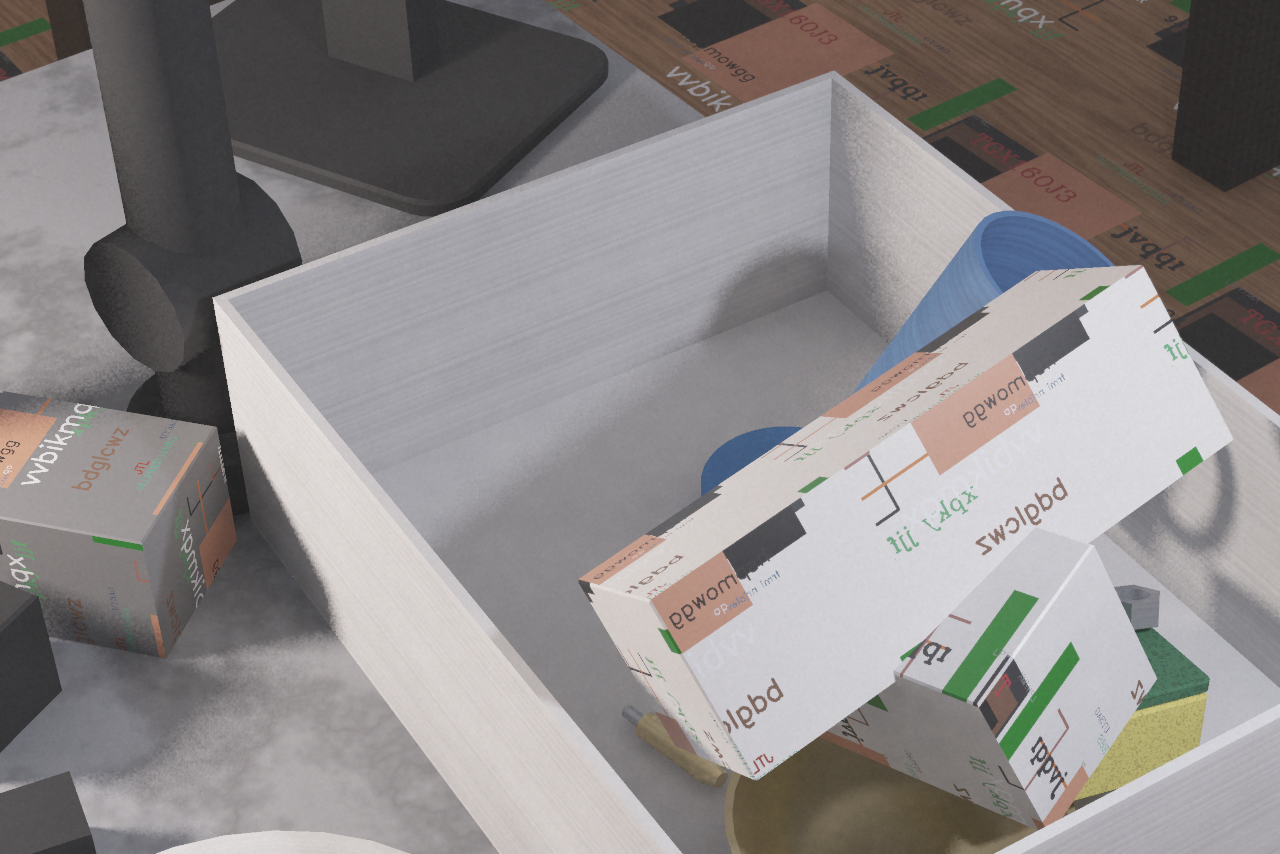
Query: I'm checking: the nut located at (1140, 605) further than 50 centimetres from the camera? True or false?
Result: True
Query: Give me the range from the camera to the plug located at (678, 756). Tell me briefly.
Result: Close to 95.9 centimetres.
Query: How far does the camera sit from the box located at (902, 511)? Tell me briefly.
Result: It's about 81.6 centimetres away.
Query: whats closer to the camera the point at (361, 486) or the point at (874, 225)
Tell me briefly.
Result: the point at (361, 486)
